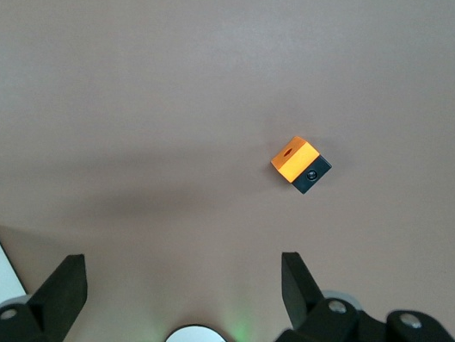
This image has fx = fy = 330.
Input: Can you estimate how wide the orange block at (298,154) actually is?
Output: I'd put it at 7.1 cm.
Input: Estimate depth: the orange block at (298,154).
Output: Somewhere near 57.4 cm.
